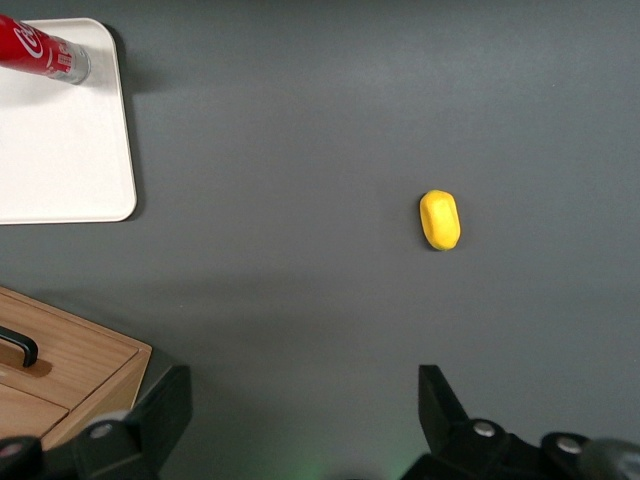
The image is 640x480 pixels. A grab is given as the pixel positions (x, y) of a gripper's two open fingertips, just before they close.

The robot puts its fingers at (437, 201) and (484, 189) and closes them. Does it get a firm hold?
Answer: No

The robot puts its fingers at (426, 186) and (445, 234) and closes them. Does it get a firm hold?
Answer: No

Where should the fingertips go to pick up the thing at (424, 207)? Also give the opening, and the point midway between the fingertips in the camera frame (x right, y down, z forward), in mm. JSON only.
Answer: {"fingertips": [[414, 224], [460, 212]], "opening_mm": 64, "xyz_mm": [156, -30, 532]}

